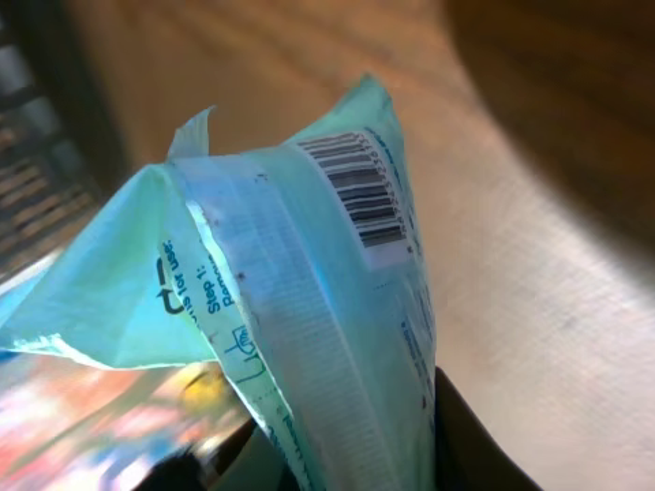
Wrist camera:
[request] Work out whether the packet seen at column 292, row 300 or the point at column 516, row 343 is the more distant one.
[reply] Comparing the packet seen at column 292, row 300 with the point at column 516, row 343, the object at greater depth is the point at column 516, row 343.
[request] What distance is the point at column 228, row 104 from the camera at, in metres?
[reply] The distance between the lens and the point at column 228, row 104 is 0.205 m.
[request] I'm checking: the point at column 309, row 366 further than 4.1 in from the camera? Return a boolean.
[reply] False
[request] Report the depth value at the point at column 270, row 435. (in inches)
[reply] The range from the camera to the point at column 270, row 435 is 2.5 in.
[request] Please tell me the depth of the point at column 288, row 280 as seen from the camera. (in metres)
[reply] The range from the camera to the point at column 288, row 280 is 0.063 m.
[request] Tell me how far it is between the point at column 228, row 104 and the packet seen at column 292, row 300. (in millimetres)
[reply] Measured in 3D, the distance from the point at column 228, row 104 to the packet seen at column 292, row 300 is 164 mm.
